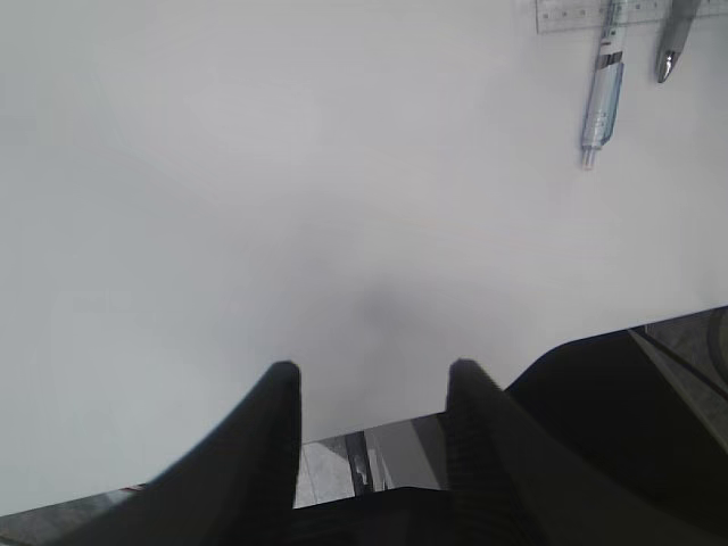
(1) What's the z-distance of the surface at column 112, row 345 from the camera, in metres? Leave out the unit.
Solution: 0.285
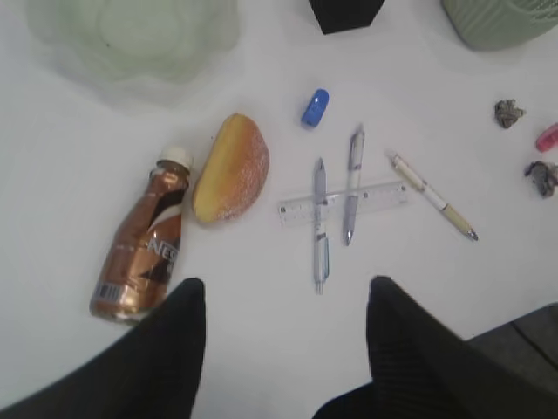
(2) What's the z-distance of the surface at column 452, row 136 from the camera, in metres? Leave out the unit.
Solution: 0.552
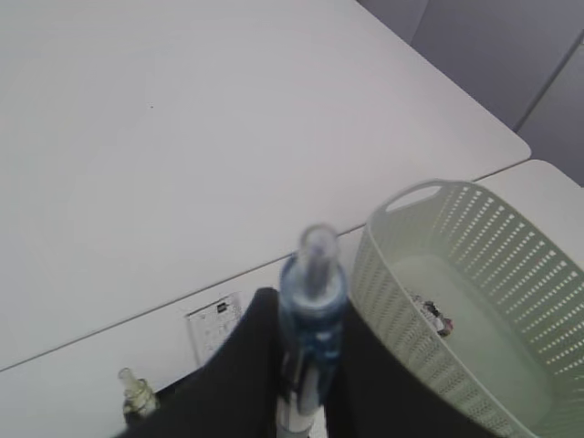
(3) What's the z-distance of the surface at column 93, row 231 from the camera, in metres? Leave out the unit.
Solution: 0.405
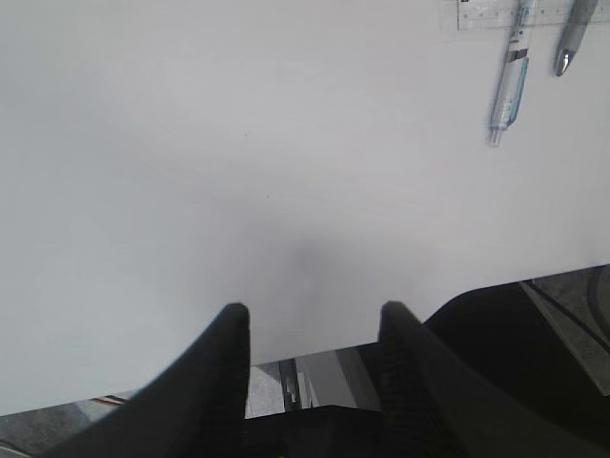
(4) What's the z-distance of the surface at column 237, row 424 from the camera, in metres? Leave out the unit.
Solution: 0.105
